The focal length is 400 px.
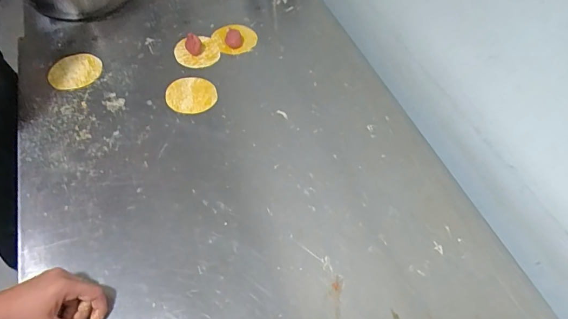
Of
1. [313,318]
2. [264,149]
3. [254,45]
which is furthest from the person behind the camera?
[254,45]

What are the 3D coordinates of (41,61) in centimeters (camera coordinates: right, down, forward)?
(-43.0, -17.4, 67.9)

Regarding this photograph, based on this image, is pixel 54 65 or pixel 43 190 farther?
pixel 54 65

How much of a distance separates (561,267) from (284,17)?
2.019ft

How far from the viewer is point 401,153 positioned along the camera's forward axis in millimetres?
623

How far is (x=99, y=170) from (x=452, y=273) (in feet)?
1.664

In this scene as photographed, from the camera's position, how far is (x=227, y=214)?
551 mm

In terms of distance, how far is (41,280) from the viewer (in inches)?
16.92

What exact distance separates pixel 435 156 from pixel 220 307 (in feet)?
1.292

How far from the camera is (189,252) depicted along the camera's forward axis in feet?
1.683

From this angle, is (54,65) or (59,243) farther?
(54,65)

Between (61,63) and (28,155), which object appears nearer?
(28,155)

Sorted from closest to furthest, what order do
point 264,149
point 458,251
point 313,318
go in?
point 313,318 < point 458,251 < point 264,149

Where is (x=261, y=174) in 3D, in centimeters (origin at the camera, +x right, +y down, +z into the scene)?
(-3.4, 2.2, 59.2)

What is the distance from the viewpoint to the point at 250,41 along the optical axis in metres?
0.742

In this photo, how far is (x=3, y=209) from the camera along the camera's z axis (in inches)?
29.66

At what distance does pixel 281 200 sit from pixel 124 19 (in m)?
0.506

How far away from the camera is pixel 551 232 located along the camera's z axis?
0.534m

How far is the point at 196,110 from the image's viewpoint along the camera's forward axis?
2.141 feet

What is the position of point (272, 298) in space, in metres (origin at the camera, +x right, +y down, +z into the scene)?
(-0.015, 0.171, 0.490)

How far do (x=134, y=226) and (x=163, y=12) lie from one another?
47.9 centimetres

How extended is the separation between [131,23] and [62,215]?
42.4 cm

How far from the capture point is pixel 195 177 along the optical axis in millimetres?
583
